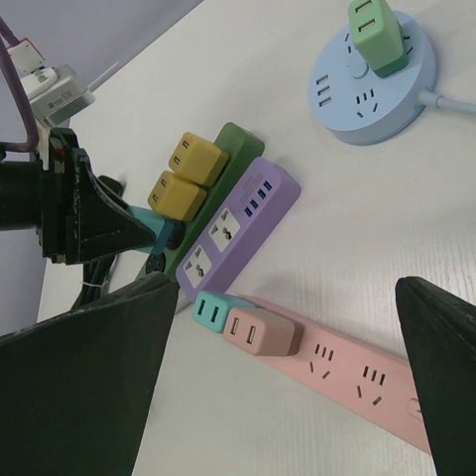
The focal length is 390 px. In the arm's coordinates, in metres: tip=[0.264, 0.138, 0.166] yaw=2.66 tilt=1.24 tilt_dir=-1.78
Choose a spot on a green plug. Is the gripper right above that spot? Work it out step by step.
Green plug: pixel (376, 30)
Going straight down, the gripper lands at: (429, 311)
Error right in the image ≈ 0.007 m, after correcting for the viewing angle (in raw pixels, the point is left of the landing spot)
Error up in the image ≈ 0.182 m
Image right, in the arm's axes = (cos(yaw), sin(yaw)) = (cos(2.66), sin(2.66)) = (-0.886, 0.463)
Image up, in the arm's axes = (-sin(yaw), cos(yaw)) = (-0.463, -0.886)
Move = error right × image right + error up × image up = 0.007 × (-0.886, 0.463) + 0.182 × (-0.463, -0.886) = (-0.090, -0.158) m
Target = tip + move = (0.264, 0.138) + (-0.090, -0.158) = (0.174, -0.020) m
Distance to move = √((-0.090)² + (-0.158)²) = 0.182 m
Lined up (within 0.02 m)? 0.182 ≥ 0.02, so no
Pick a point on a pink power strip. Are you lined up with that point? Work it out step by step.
Pink power strip: pixel (363, 377)
Going straight down, the gripper lands at: (429, 311)
Error right in the image ≈ -0.039 m
Error up in the image ≈ -0.044 m
Image right, in the arm's axes = (cos(yaw), sin(yaw)) = (cos(2.66), sin(2.66)) = (-0.886, 0.463)
Image up, in the arm's axes = (-sin(yaw), cos(yaw)) = (-0.463, -0.886)
Move = error right × image right + error up × image up = -0.039 × (-0.886, 0.463) + (-0.044) × (-0.463, -0.886) = (0.055, 0.021) m
Target = tip + move = (0.264, 0.138) + (0.055, 0.021) = (0.319, 0.159) m
Distance to move = √(0.055² + 0.021²) = 0.059 m
Lined up (within 0.02 m)? 0.059 ≥ 0.02, so no
